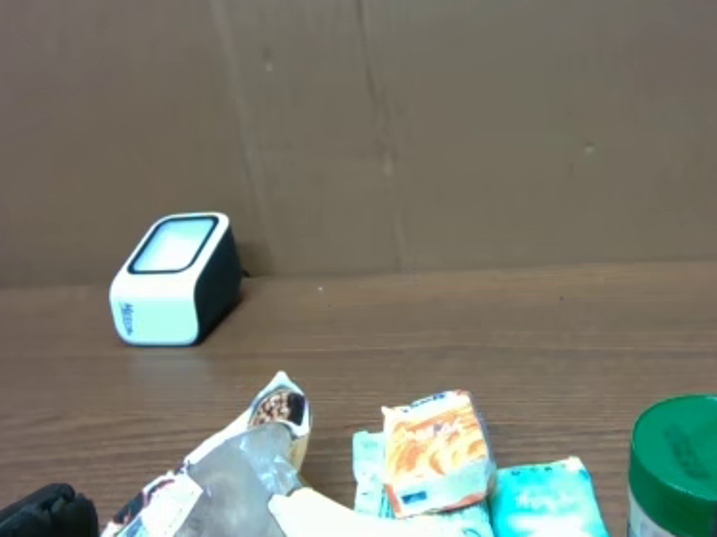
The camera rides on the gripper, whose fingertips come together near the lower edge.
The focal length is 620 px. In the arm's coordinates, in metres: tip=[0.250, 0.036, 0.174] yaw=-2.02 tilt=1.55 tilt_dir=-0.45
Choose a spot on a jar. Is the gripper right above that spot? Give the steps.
Jar: pixel (716, 445)
Spot straight below the gripper: below the image
Offset right in the image ~ 0.106 m
Offset up in the image ~ 0.122 m
Image right, in the arm's axes = (cos(yaw), sin(yaw)) = (cos(-2.02), sin(-2.02)) = (-0.434, -0.901)
Image up, in the arm's axes = (-sin(yaw), cos(yaw)) = (0.901, -0.434)
Move = offset right * image right + offset up * image up = 0.106 * (-0.434, -0.901) + 0.122 * (0.901, -0.434) = (0.064, -0.148) m
Target = tip + move = (0.250, 0.036) + (0.064, -0.148) = (0.314, -0.112) m
Length of the move = sqrt(0.064**2 + (-0.148)**2) = 0.161 m
Lined up (within 0.02 m)? 0.161 >= 0.02, so no
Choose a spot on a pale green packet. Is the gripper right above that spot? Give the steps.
Pale green packet: pixel (468, 516)
Spot straight below the gripper: below the image
Offset right in the image ~ 0.006 m
Offset up in the image ~ 0.147 m
Image right, in the arm's axes = (cos(yaw), sin(yaw)) = (cos(-2.02), sin(-2.02)) = (-0.434, -0.901)
Image up, in the arm's axes = (-sin(yaw), cos(yaw)) = (0.901, -0.434)
Move = offset right * image right + offset up * image up = 0.006 * (-0.434, -0.901) + 0.147 * (0.901, -0.434) = (0.130, -0.069) m
Target = tip + move = (0.250, 0.036) + (0.130, -0.069) = (0.380, -0.033) m
Length of the move = sqrt(0.130**2 + (-0.069)**2) = 0.147 m
Lined up (within 0.02 m)? 0.147 >= 0.02, so no
